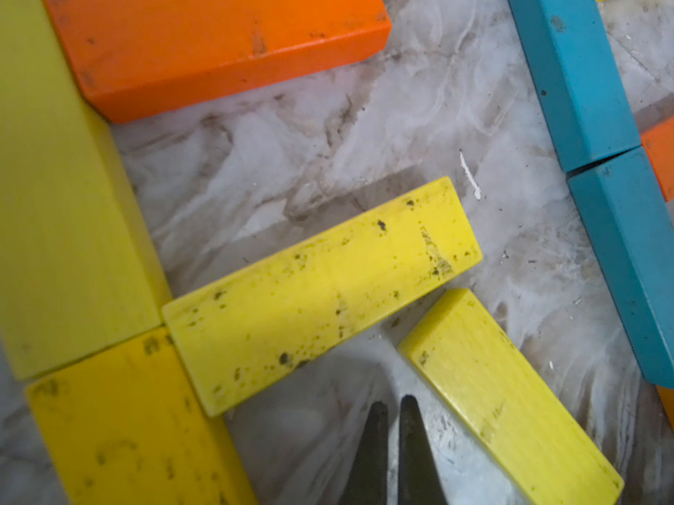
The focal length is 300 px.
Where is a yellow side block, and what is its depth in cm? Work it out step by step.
Location: (253, 325)
Edges: (185, 362), (472, 230)
Apparent size = sqrt((472 - 185)**2 + (362 - 230)**2) = 316 px
Actual size ~ 8.6 cm
Distance = focal length * actual size / apparent size = 300 * 8.6 / 316 = 8.2 cm
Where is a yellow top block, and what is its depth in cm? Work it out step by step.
Location: (458, 348)
Edges: (481, 440), (546, 384)
Apparent size = sqrt((546 - 481)**2 + (440 - 384)**2) = 86 px
Actual size ~ 2.8 cm
Distance = focal length * actual size / apparent size = 300 * 2.8 / 86 = 9.8 cm
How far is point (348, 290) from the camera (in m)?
0.086
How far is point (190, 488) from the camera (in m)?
0.072
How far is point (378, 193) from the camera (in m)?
0.106
